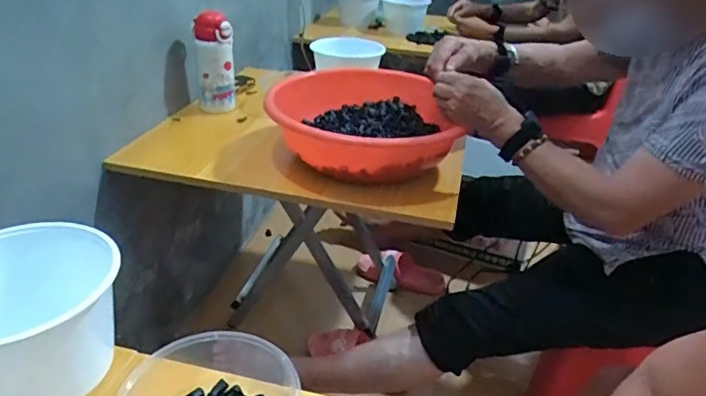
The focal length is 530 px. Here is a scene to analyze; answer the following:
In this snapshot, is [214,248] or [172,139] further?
[214,248]

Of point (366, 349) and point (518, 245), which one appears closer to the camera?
point (366, 349)

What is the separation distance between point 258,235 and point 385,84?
752 mm

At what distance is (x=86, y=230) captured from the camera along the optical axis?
505 millimetres

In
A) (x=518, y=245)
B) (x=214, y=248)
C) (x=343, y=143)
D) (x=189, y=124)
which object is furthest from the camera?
(x=518, y=245)

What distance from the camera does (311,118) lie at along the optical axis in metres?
1.001

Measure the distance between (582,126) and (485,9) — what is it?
0.550 metres

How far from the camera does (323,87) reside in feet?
3.230

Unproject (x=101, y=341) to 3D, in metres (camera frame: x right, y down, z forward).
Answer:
(-0.239, 0.136, 0.500)

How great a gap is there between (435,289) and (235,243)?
21.83 inches

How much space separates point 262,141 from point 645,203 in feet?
2.181

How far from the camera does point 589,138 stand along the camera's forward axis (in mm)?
2001

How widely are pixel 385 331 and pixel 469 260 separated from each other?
0.319 meters

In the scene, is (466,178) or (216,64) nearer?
(216,64)

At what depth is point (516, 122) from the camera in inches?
30.52

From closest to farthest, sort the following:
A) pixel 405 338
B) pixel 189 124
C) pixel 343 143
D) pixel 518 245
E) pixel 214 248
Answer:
pixel 343 143, pixel 405 338, pixel 189 124, pixel 214 248, pixel 518 245

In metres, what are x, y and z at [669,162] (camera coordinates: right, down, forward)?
(0.411, -0.046, 0.682)

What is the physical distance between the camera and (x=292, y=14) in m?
1.565

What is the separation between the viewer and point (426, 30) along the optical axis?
1.665m

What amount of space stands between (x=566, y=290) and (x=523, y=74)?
1.386 feet

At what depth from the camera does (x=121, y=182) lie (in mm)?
1033

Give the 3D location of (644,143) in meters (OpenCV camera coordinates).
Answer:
(0.410, -0.077, 0.740)

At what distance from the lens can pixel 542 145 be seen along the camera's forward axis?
0.770m
